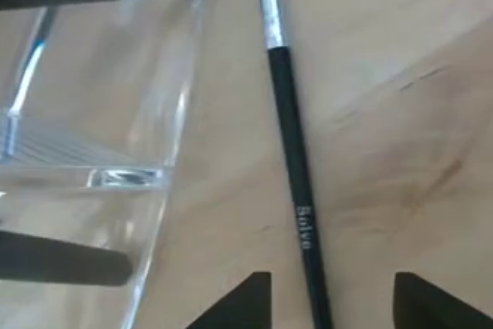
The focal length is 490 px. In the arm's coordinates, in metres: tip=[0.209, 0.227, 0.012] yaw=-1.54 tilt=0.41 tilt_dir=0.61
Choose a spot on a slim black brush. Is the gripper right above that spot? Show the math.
Slim black brush: at (296, 195)
Going straight down, the gripper lands at: (346, 283)
Offset right in the picture: about -0.012 m
Offset up in the picture: about 0.023 m
Picture right, in the arm's axes = (cos(yaw), sin(yaw)) = (cos(-1.54), sin(-1.54)) = (0.031, -1.000)
Picture up, in the arm's axes = (-sin(yaw), cos(yaw)) = (1.000, 0.031)
Move = offset right * picture right + offset up * picture up = -0.012 * (0.031, -1.000) + 0.023 * (1.000, 0.031) = (0.023, 0.013) m
Goal = tip + move = (0.209, 0.227) + (0.023, 0.013) = (0.232, 0.240) m
Length of the move = sqrt(0.023^2 + 0.013^2) = 0.026 m
Lined up (within 0.02 m)? 0.026 >= 0.02, so no
